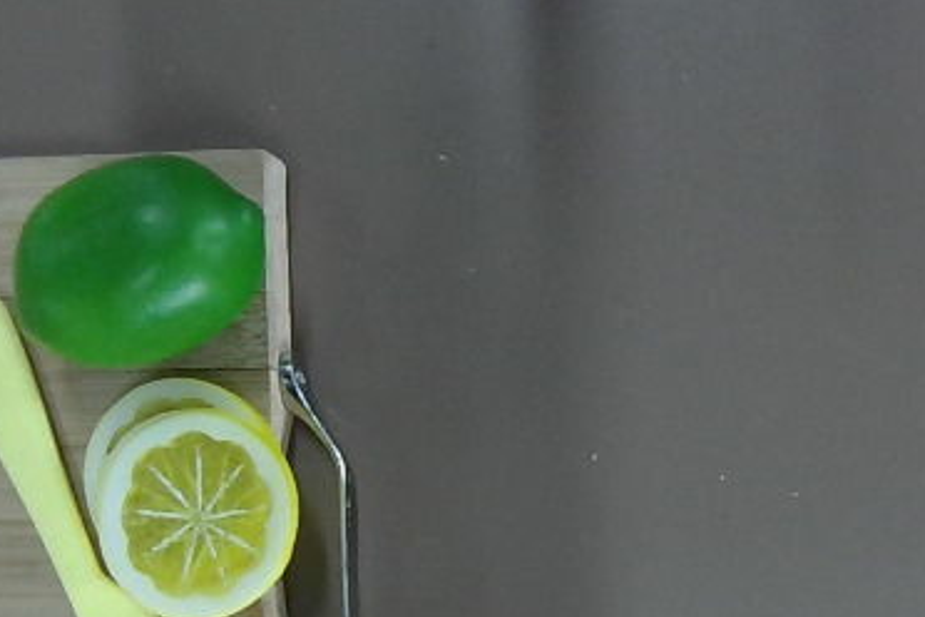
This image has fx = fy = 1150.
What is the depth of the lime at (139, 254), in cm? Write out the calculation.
Real size ≈ 5.6 cm
Edges: (139, 157), (139, 369)
Size in the image = 369 - 157 = 212 px
Depth = focal length · real size / size in the image = 1150 · 5.6 / 212 = 30.4 cm
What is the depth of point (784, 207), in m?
0.344
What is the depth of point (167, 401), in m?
0.331
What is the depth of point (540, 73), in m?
0.348
